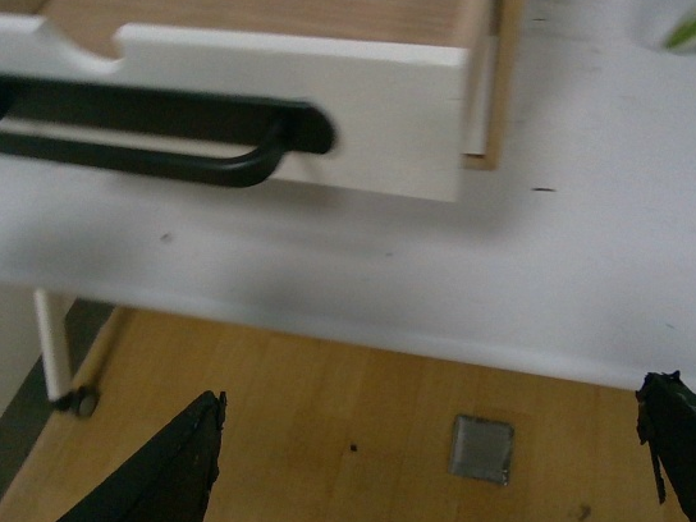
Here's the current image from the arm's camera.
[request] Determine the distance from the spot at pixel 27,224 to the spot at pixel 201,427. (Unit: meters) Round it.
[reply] The distance is about 0.43 m.
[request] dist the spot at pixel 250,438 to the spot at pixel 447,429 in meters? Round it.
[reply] Roughly 0.43 m.
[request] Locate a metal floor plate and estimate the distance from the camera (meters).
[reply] 481,448, 1.02 m
